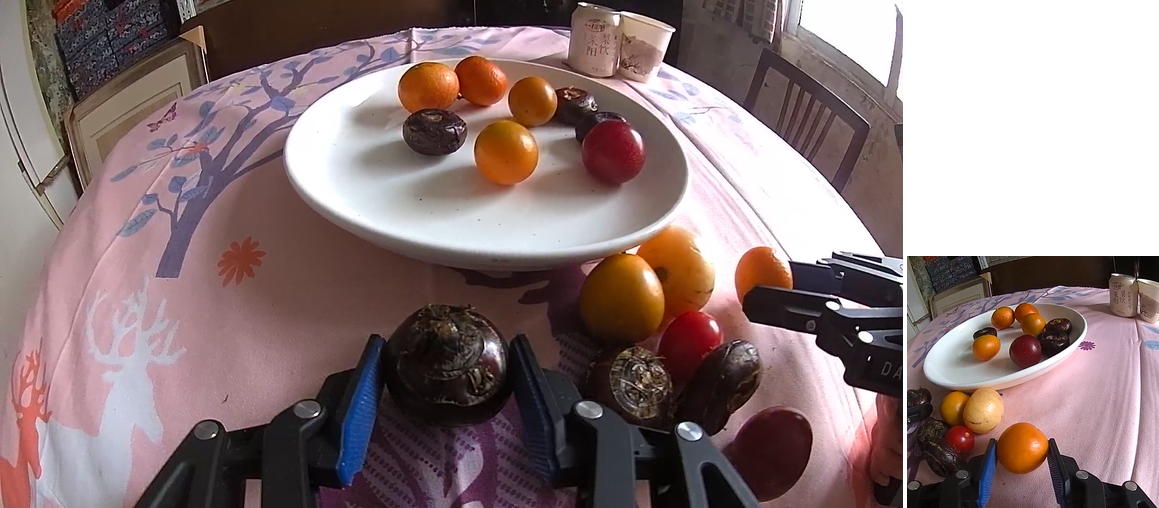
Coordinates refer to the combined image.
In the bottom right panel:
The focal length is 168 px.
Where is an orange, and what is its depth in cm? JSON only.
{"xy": [1022, 447], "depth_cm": 10.1}
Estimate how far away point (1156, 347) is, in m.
0.182
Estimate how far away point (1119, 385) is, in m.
0.159
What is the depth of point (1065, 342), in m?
0.191
